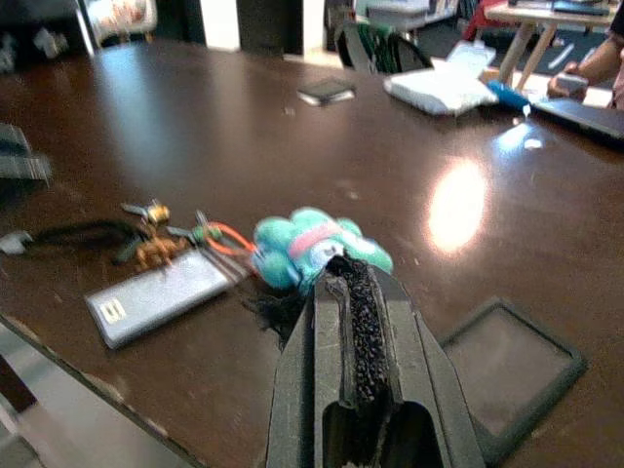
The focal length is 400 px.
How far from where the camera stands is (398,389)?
0.07 meters

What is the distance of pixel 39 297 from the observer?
0.27m

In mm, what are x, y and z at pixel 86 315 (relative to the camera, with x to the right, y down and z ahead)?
(-152, 57, 260)

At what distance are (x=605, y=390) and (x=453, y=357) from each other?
0.08 metres

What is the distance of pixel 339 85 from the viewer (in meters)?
0.66

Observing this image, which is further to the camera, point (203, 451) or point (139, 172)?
point (139, 172)

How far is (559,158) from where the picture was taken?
44.4 cm

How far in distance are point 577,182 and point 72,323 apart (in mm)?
463

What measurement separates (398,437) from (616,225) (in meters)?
0.37

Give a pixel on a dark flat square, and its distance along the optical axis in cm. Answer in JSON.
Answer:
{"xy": [507, 374], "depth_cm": 22.3}

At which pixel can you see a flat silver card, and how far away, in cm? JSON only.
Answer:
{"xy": [161, 293], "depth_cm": 26.9}

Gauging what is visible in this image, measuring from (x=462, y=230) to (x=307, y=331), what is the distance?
0.29 meters

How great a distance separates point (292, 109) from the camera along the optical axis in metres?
0.57

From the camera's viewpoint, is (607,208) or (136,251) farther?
(607,208)

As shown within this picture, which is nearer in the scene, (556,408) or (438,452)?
(438,452)

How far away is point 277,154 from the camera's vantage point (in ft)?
1.50

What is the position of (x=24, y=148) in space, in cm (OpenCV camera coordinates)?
(-12.2, -3.4, 16.5)

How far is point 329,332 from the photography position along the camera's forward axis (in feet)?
0.26

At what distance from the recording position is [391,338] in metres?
0.08
